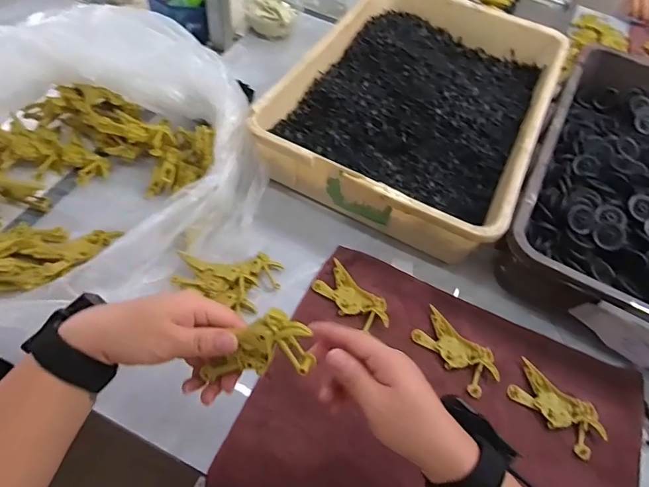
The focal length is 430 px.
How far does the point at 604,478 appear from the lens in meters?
0.444

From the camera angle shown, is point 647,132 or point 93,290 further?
point 647,132

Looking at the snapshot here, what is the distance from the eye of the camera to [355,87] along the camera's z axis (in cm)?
67.3

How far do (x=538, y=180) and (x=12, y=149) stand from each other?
2.234ft

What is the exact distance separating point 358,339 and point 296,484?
0.597 feet

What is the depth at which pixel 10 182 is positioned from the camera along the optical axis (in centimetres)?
54.5

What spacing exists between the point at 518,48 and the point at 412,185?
0.397 metres

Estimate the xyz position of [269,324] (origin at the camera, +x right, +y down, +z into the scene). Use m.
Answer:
(-0.042, 0.062, 0.330)

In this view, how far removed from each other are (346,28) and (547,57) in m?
0.373

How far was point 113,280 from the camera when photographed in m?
0.490

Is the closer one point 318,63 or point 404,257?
point 404,257

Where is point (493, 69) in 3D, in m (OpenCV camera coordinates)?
(0.314, -0.324, 0.800)

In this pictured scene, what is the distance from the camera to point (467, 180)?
63.3cm

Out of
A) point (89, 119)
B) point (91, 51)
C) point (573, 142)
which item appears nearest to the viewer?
point (91, 51)

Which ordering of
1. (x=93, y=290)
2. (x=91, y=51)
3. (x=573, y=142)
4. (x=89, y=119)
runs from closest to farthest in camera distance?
1. (x=93, y=290)
2. (x=91, y=51)
3. (x=89, y=119)
4. (x=573, y=142)

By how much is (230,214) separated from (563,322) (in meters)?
0.450

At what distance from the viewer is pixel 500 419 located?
1.544 ft

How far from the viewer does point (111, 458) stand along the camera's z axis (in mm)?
1003

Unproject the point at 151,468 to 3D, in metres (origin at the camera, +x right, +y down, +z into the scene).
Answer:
(-0.406, 0.530, 1.015)

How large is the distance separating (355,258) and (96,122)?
0.403 metres

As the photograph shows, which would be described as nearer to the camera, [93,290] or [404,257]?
[93,290]

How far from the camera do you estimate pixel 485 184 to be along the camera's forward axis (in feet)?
2.035

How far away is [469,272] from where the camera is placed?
0.582m
